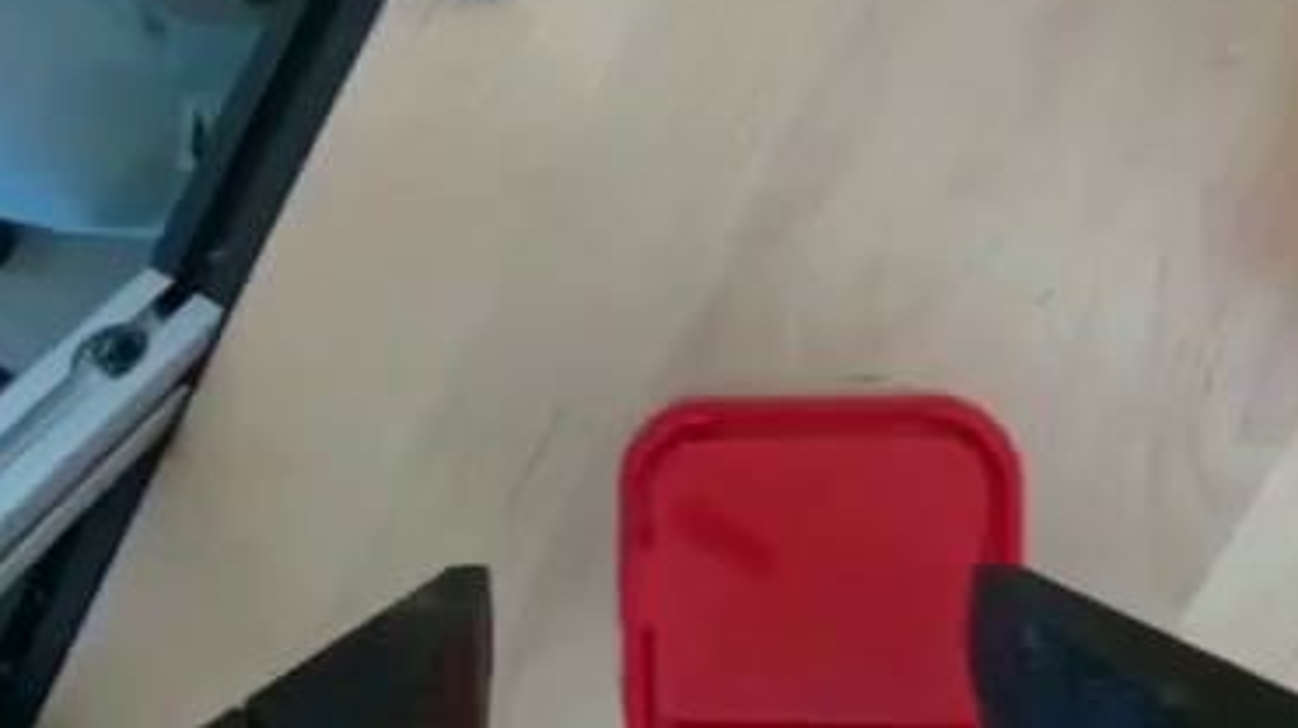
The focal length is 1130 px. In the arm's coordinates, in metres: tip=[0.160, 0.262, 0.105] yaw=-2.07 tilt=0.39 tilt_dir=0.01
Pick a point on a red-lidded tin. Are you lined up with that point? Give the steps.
Red-lidded tin: at (823, 652)
Going straight down, the gripper lands at: (745, 568)
Offset right in the image: about 0.009 m
Offset up in the image: about -0.009 m
Image right, in the arm's axes = (cos(yaw), sin(yaw)) = (cos(-2.07), sin(-2.07)) = (-0.479, -0.878)
Image up, in the arm's axes = (-sin(yaw), cos(yaw)) = (0.878, -0.479)
Move = offset right * image right + offset up * image up = 0.009 * (-0.479, -0.878) + (-0.009) * (0.878, -0.479) = (-0.012, -0.004) m
New position = tip + move = (0.160, 0.262) + (-0.012, -0.004) = (0.148, 0.258) m
Length of the move = sqrt((-0.012)^2 + (-0.004)^2) = 0.013 m
Lined up (within 0.02 m)? 0.013 < 0.02, so yes
